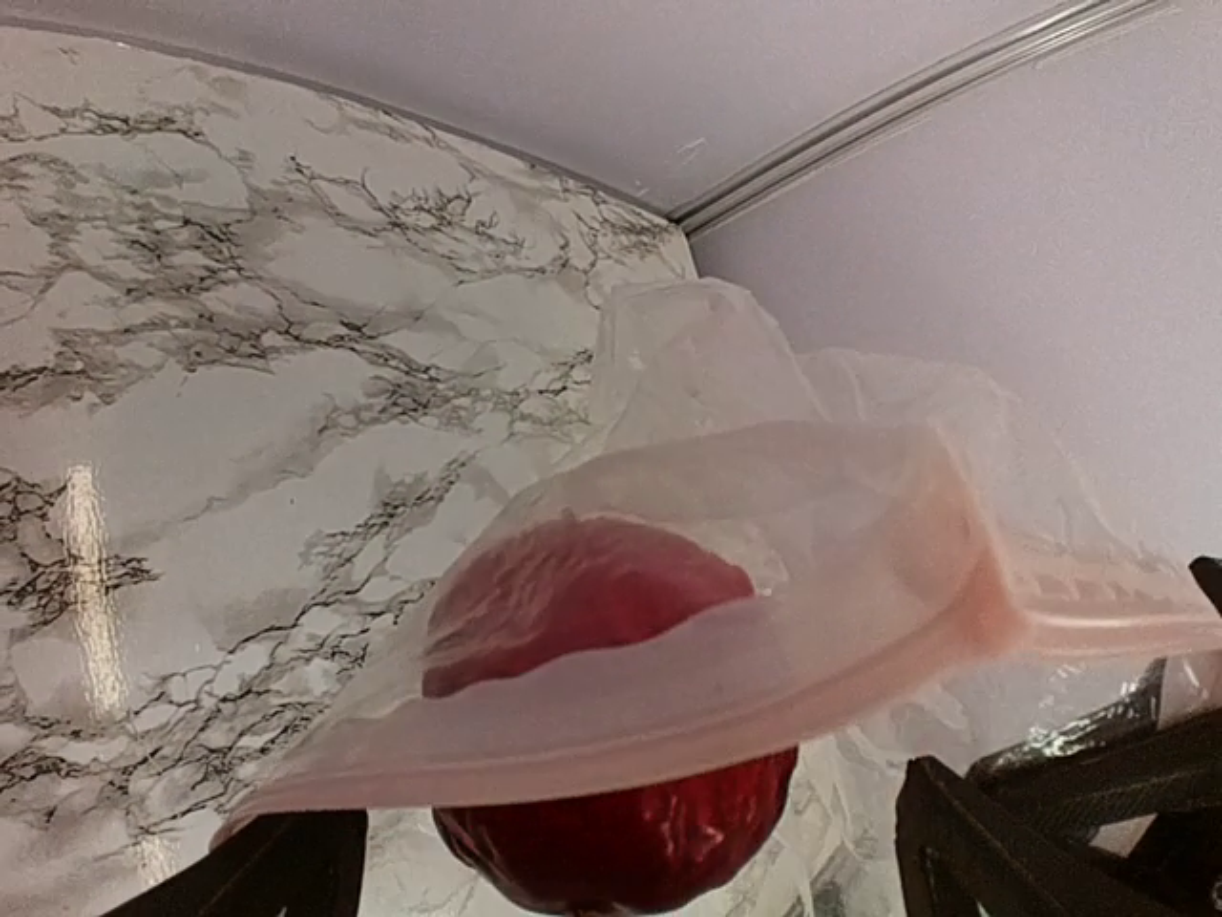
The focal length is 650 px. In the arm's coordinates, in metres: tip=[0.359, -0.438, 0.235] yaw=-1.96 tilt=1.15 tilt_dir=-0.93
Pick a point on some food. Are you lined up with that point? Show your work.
Food: pixel (625, 864)
Where the gripper would land if it went straight down: (629, 806)
Offset right in the image: about -0.002 m
Offset up in the image: about -0.009 m
Image right, in the arm's axes = (cos(yaw), sin(yaw)) = (cos(-1.96), sin(-1.96)) = (-0.379, -0.925)
Image up, in the arm's axes = (-sin(yaw), cos(yaw)) = (0.925, -0.379)
Move = offset right * image right + offset up * image up = -0.002 * (-0.379, -0.925) + (-0.009) * (0.925, -0.379) = (-0.008, 0.005) m
Target = tip + move = (0.359, -0.438) + (-0.008, 0.005) = (0.351, -0.433) m
Distance to move = sqrt((-0.008)^2 + 0.005^2) = 0.009 m
Lined up (within 0.02 m)? 0.009 < 0.02, so yes
